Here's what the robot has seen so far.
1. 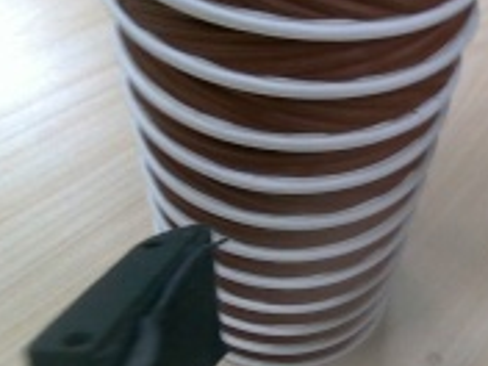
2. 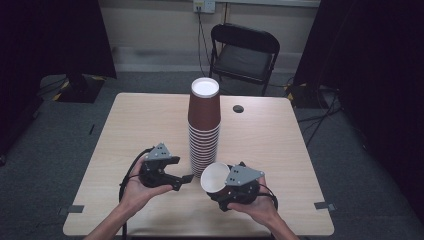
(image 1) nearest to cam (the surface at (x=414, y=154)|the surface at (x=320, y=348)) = surface at (x=414, y=154)
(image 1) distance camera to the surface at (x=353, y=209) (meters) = 0.15
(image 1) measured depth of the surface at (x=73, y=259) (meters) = 0.26
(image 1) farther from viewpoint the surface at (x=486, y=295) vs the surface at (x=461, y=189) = surface at (x=461, y=189)
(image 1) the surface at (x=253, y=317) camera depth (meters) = 0.19
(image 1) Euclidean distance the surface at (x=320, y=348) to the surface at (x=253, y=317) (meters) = 0.03
